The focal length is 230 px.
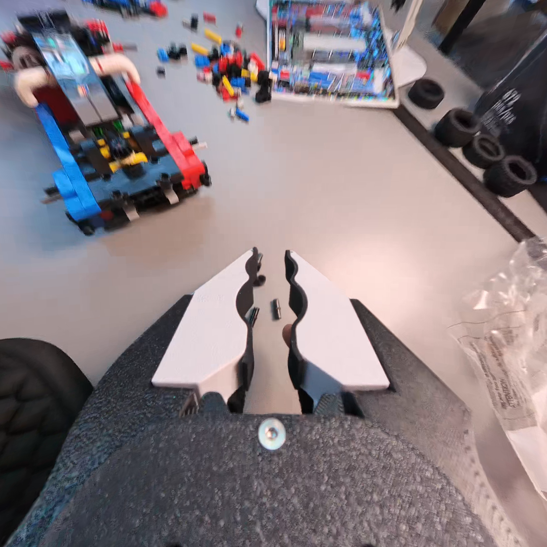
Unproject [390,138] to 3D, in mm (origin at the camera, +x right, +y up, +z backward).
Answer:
(140, 163, -276)

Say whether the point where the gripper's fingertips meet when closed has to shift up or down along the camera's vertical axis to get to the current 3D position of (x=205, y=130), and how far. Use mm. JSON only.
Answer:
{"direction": "up", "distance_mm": 135}

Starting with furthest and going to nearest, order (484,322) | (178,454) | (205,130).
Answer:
1. (205,130)
2. (484,322)
3. (178,454)

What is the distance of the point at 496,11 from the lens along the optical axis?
2041mm

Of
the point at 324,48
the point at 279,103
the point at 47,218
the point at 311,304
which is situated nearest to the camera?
the point at 311,304

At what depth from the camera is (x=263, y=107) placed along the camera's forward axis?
262mm

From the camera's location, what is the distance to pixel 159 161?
0.16 meters

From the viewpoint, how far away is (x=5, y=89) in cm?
21.9

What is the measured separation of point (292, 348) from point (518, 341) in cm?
17.6

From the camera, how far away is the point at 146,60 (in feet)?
0.85

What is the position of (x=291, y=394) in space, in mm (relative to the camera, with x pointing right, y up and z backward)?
(13, -88, -167)

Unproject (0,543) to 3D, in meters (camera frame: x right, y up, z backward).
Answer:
(-0.129, -0.128, -0.108)

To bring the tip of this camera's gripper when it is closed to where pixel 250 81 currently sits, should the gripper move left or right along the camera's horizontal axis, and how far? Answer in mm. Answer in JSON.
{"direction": "left", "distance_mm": 27}

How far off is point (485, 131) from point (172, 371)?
43.9cm

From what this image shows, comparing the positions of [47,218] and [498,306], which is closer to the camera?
[498,306]

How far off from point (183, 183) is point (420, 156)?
0.27 metres

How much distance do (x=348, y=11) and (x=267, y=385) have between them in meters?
0.49

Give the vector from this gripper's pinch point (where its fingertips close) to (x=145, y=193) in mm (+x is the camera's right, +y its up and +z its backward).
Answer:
(-88, 41, -5)

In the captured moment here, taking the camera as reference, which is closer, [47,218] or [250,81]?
[47,218]

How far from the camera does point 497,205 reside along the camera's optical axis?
264mm

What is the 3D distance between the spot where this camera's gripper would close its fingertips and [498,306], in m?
0.16

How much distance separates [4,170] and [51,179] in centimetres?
3.6

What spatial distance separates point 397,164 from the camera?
263mm

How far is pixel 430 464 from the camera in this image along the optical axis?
45mm

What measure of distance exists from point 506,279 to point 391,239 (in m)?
0.09

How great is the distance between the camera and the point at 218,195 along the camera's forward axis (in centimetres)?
21.6

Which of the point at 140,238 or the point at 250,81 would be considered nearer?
the point at 140,238
